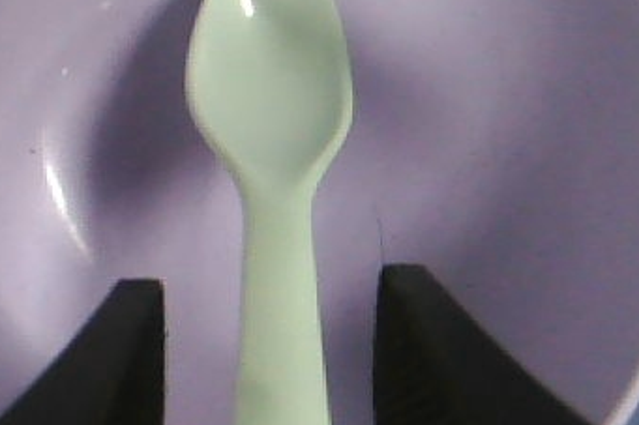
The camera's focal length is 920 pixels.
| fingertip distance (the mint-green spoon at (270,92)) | 7 centimeters. |
